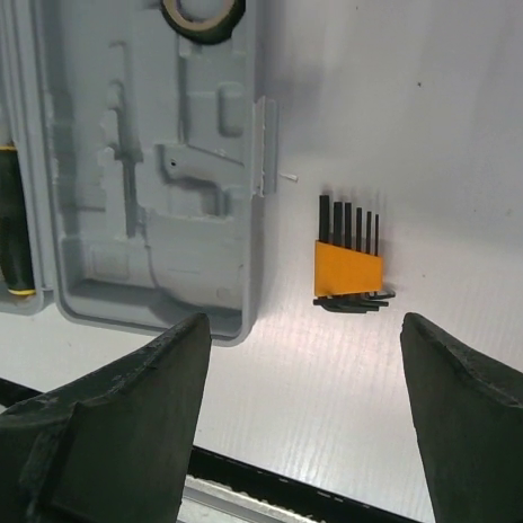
[request] In the photo, is the grey case at (142, 129) right or left of the black-and-orange screwdriver at (17, 259)?
[reply] right
[request] which way does the black-and-orange screwdriver at (17, 259) move in the image to get to the grey case at (142, 129), up or down?
[reply] up
